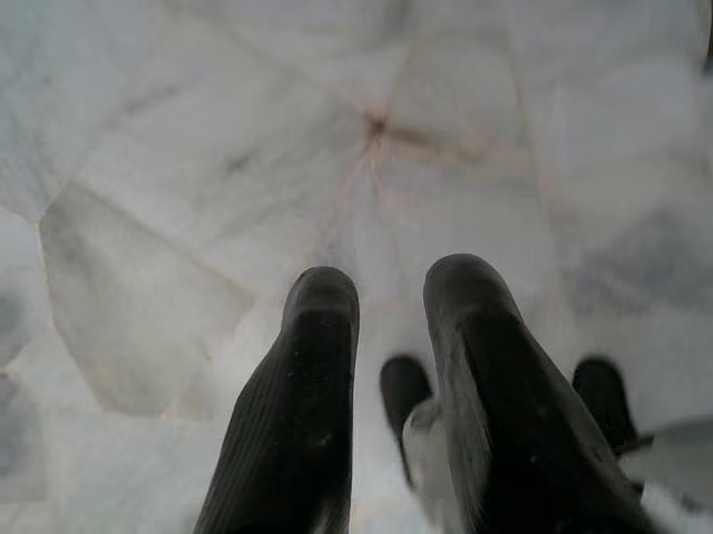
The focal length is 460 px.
point x=78, y=485 depth: 26.0 inches
lens-to-point x=113, y=205 distance: 27.0 inches
camera range to point x=593, y=282: 25.9 inches
point x=494, y=147 distance from viewpoint: 26.5 inches
point x=440, y=207 camera distance: 26.3 inches
depth reading for point x=414, y=35: 27.2 inches
camera-to-point x=539, y=172 distance: 26.4 inches
